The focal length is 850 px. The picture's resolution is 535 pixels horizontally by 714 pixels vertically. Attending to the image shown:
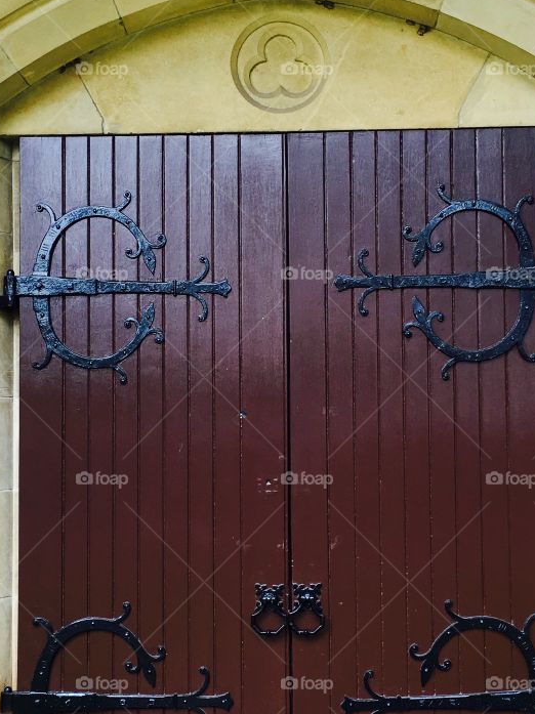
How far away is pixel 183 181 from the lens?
285 centimetres

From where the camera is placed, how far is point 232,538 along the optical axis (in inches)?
106

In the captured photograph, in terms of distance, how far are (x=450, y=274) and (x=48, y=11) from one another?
149 centimetres

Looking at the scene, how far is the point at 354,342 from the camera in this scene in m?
2.77

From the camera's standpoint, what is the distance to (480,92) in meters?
2.83

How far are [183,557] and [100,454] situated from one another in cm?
43

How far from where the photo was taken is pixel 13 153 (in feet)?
9.61

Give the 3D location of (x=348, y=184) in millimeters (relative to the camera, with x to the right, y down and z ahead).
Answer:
(269, -561, 2831)

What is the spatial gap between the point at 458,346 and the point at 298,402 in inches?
21.6

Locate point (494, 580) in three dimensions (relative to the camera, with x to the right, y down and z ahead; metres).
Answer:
(0.73, 0.72, 2.66)

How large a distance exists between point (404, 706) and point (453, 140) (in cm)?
184

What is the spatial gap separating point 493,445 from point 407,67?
1.27 m

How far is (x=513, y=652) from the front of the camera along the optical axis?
8.63 ft

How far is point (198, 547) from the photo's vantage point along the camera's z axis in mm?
2698

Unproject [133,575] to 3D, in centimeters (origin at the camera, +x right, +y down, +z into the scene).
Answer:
(-43, 70, 270)

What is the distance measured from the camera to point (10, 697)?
8.73 feet

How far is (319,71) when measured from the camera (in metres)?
2.86

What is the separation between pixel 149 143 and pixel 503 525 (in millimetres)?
1696
